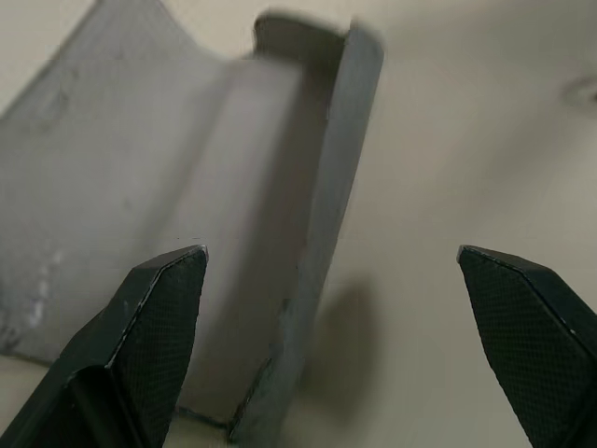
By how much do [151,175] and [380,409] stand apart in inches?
4.67

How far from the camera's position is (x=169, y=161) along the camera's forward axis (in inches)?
5.96

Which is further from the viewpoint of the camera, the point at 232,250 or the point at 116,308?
the point at 232,250

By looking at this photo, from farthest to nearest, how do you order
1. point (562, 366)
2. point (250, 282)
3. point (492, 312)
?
point (250, 282), point (492, 312), point (562, 366)

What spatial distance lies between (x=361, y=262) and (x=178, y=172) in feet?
0.266

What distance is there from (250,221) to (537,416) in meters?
0.101

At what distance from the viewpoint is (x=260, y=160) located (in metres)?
0.151

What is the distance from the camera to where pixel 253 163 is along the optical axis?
0.150 metres

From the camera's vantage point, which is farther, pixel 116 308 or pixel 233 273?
pixel 233 273

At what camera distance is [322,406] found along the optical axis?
10.9 cm

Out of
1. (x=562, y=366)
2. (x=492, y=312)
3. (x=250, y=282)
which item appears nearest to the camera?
(x=562, y=366)

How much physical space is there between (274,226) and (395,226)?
4.4 cm

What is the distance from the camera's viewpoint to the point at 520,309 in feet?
0.242

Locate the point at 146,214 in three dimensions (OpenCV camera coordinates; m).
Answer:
(-0.058, -0.004, 0.140)

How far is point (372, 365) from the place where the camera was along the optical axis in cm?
11.4

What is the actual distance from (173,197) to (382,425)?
10.7 cm

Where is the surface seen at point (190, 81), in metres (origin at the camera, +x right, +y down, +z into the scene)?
(-0.050, -0.067, 0.171)

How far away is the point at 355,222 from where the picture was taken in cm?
13.6

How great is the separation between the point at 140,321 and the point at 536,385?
74mm

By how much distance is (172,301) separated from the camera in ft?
0.255

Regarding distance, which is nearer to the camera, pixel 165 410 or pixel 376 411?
pixel 165 410

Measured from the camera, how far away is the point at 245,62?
176 millimetres

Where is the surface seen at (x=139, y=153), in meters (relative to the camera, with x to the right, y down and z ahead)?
(-0.066, -0.030, 0.153)
